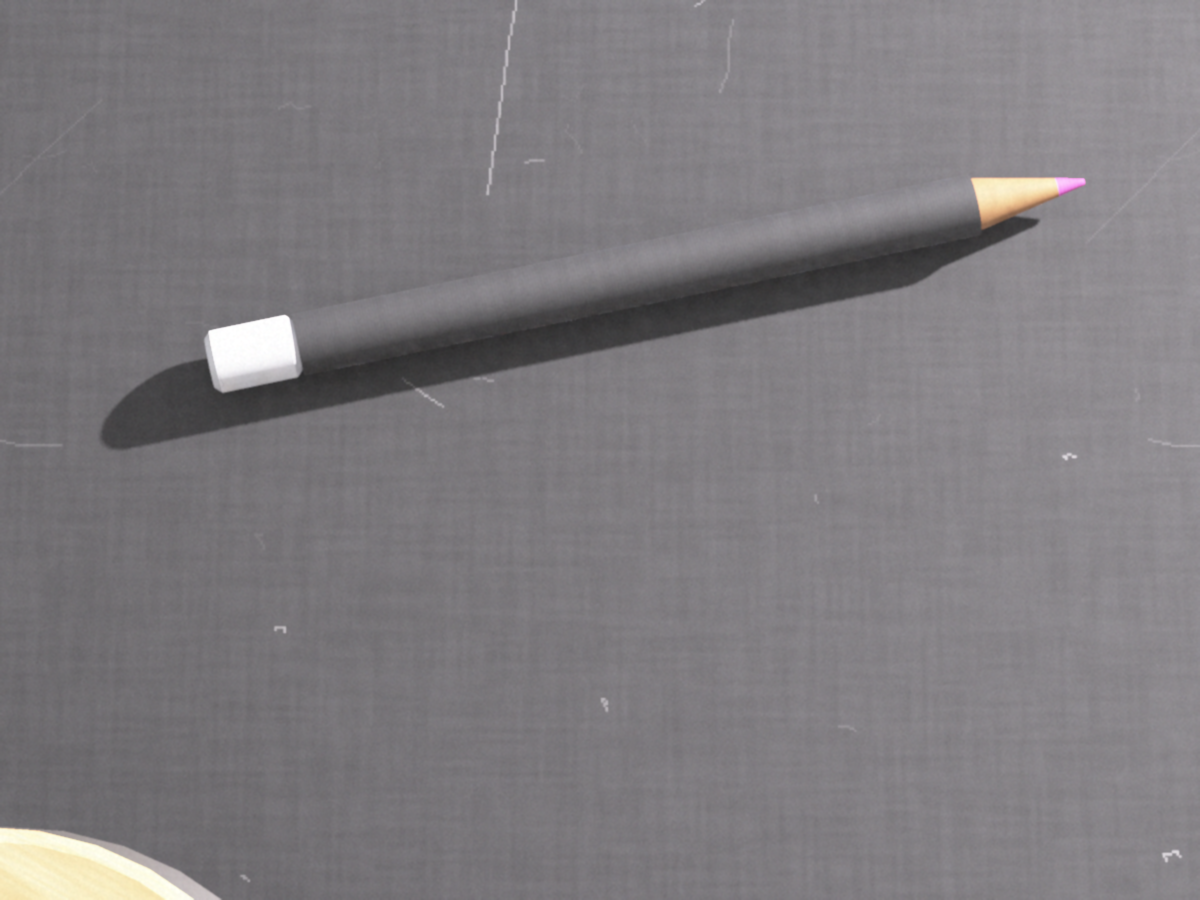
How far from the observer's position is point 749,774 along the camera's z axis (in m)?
0.629

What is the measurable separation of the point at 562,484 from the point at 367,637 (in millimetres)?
38

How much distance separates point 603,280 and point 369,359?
3.8cm

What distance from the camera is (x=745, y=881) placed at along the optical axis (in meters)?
0.625

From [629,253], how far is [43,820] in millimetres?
123

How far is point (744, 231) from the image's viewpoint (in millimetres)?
643

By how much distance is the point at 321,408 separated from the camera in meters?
0.645

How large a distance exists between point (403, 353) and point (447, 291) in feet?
0.038

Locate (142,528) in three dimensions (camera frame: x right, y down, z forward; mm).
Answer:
(-69, 12, 640)

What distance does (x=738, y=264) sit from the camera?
642mm

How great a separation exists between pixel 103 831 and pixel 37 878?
0.404 ft

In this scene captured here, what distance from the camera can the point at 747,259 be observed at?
64.2 cm

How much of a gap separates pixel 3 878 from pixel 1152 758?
198 millimetres

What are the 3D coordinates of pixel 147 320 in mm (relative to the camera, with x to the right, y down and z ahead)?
(-70, -20, 649)

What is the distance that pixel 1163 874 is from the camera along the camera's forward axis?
625 mm

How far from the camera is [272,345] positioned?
2.093ft

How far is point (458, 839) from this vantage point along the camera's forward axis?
627mm

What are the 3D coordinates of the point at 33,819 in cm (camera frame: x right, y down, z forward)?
(-8.4, 5.5, 62.8)
